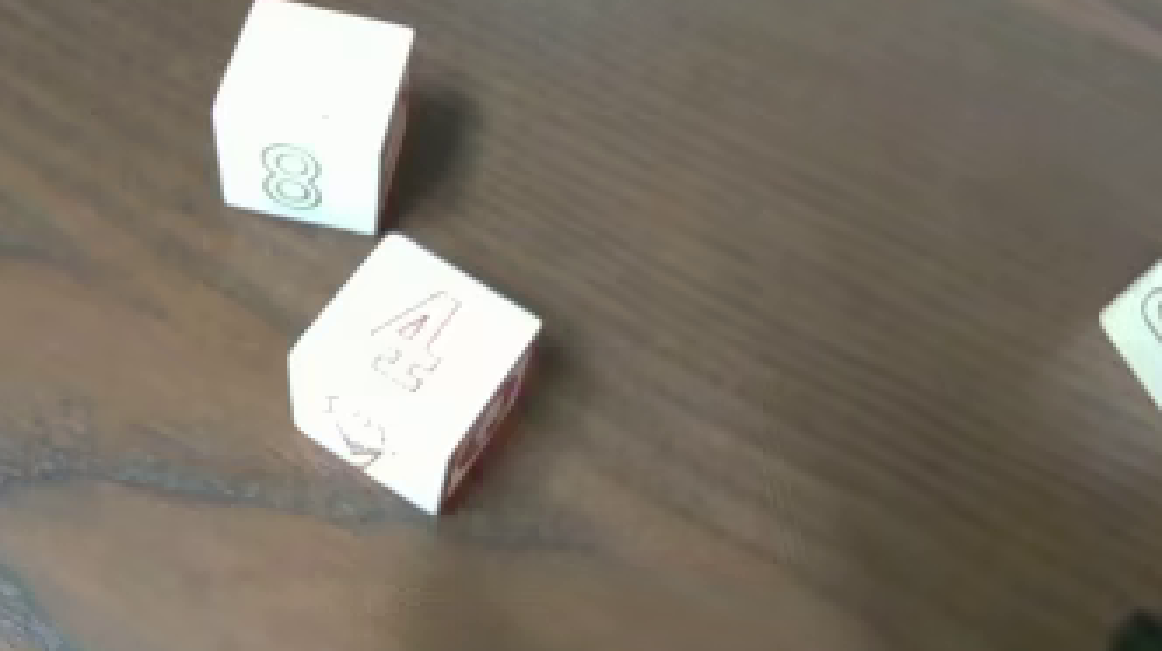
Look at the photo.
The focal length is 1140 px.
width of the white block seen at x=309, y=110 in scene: 0.031 metres
